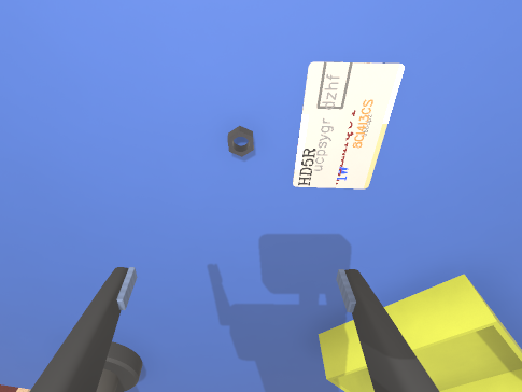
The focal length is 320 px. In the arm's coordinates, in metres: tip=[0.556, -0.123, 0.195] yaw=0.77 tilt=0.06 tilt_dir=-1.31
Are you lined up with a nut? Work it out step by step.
Nut: pixel (240, 148)
Going straight down, the gripper lands at: (242, 153)
Error right in the image ≈ -0.001 m
Error up in the image ≈ 0.001 m
Image right, in the arm's axes = (cos(yaw), sin(yaw)) = (cos(0.77), sin(0.77)) = (0.718, 0.696)
Image up, in the arm's axes = (-sin(yaw), cos(yaw)) = (-0.696, 0.718)
Move = error right · image right + error up · image up = -0.001 · (0.718, 0.696) + 0.001 · (-0.696, 0.718) = (-0.001, 0.000) m
Goal = tip + move = (0.556, -0.123) + (-0.001, 0.000) = (0.555, -0.123) m
Length of the move = √((-0.001)² + 0.000²) = 0.001 m
Lined up (within 0.02 m)? 0.001 < 0.02, so yes
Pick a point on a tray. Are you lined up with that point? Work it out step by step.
Tray: pixel (453, 365)
Going straight down, the gripper lands at: (242, 153)
Error right in the image ≈ 0.243 m
Error up in the image ≈ -0.266 m
Image right, in the arm's axes = (cos(yaw), sin(yaw)) = (cos(0.77), sin(0.77)) = (0.718, 0.696)
Image up, in the arm's axes = (-sin(yaw), cos(yaw)) = (-0.696, 0.718)
Move = error right · image right + error up · image up = 0.243 · (0.718, 0.696) + (-0.266) · (-0.696, 0.718) = (0.360, -0.022) m
Goal = tip + move = (0.556, -0.123) + (0.360, -0.022) = (0.916, -0.145) m
Length of the move = √(0.360² + (-0.022)²) = 0.361 m
Lined up (within 0.02 m)? 0.361 ≥ 0.02, so no
